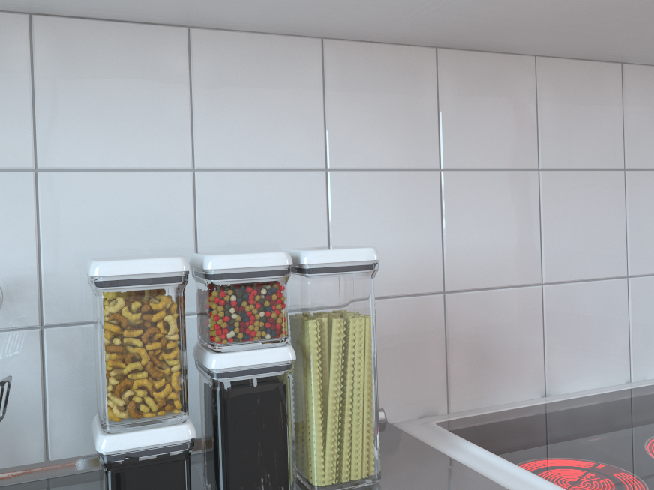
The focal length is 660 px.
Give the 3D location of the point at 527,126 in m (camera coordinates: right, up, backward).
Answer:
(0.32, 0.19, -1.06)

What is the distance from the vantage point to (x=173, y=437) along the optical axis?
641mm

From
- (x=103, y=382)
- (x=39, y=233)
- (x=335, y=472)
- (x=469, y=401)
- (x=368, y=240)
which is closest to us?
(x=103, y=382)

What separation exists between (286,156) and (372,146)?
133 mm

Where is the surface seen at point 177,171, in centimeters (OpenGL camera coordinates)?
(-19, 9, -85)

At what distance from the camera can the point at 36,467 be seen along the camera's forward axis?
79cm

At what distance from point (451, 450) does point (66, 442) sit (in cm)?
47

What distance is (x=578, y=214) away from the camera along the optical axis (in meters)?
1.11

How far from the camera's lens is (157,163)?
84 centimetres

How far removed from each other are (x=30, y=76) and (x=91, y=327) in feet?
1.01

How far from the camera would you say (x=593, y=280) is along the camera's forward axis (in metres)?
1.13

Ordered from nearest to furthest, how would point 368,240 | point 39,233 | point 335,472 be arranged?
point 335,472 < point 39,233 < point 368,240

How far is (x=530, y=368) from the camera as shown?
3.52ft

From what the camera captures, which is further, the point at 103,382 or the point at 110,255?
the point at 110,255

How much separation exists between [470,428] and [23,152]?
0.68 metres

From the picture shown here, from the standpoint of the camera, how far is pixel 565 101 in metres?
1.09

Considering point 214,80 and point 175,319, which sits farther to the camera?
point 214,80

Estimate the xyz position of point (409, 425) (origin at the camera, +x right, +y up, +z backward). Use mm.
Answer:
(117, -257, -950)

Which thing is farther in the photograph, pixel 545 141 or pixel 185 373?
pixel 545 141

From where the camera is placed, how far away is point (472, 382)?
103 cm

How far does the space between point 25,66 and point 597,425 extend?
0.87m

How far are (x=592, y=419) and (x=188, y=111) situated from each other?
0.70 m

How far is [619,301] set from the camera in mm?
1145
